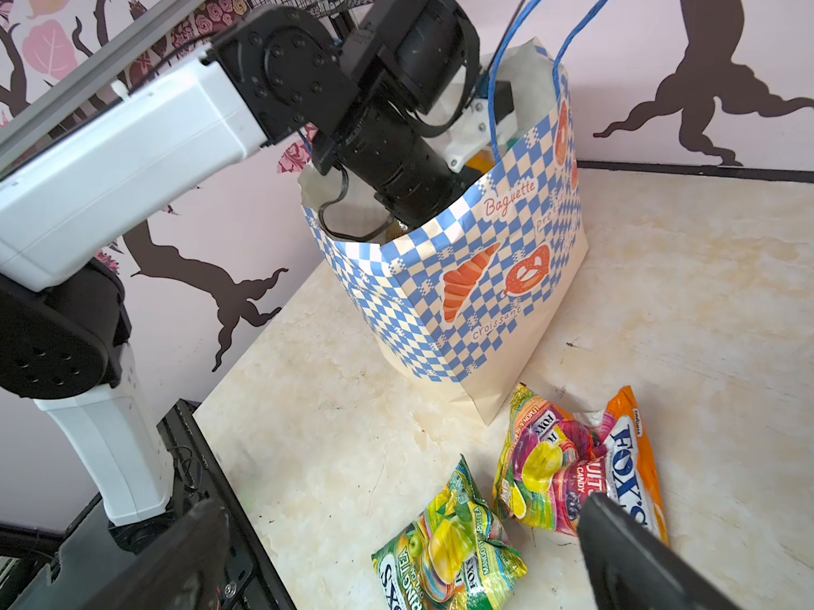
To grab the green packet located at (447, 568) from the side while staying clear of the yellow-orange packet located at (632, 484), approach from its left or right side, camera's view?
left

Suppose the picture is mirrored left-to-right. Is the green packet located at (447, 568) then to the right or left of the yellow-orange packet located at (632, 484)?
right

